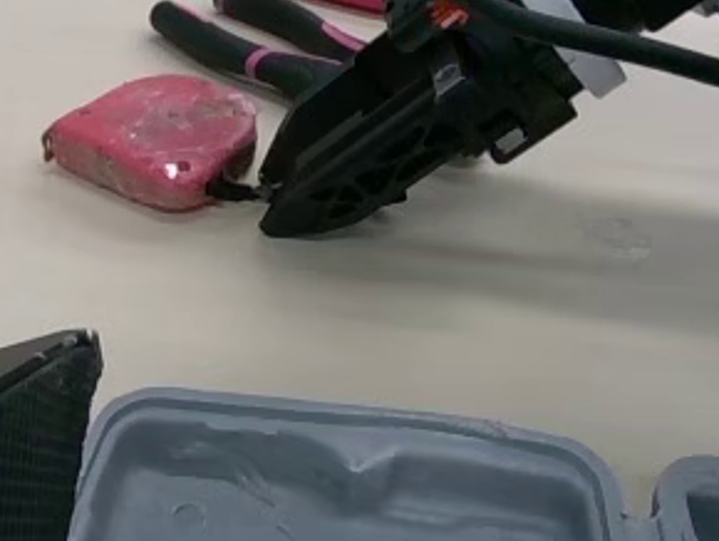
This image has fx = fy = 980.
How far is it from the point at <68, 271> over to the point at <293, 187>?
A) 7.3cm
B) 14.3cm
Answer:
A) 7.3cm
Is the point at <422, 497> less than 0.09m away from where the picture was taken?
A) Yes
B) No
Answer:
B) No
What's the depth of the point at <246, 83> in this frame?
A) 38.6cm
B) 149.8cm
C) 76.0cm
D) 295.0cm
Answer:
A) 38.6cm
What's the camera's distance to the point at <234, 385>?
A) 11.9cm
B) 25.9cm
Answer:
B) 25.9cm
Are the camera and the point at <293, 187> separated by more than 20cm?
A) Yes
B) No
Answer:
A) Yes
